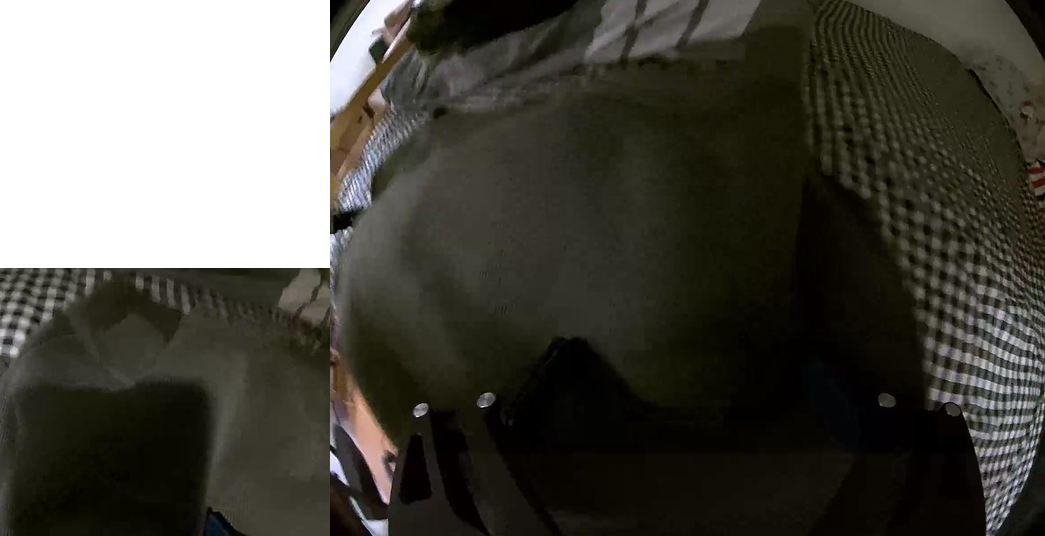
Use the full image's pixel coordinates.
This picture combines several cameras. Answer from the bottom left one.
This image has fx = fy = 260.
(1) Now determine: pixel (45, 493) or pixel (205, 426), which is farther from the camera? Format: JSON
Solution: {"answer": "pixel (205, 426)"}
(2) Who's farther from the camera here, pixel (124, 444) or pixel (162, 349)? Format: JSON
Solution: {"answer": "pixel (162, 349)"}
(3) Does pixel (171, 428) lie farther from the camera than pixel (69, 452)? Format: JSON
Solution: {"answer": true}
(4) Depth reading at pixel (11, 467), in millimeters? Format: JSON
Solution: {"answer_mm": 105}
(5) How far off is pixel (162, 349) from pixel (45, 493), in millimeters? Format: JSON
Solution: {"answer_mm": 119}
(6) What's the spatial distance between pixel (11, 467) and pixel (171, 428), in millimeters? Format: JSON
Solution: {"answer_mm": 90}
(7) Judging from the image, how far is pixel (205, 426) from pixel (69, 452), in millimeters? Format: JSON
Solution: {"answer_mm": 83}
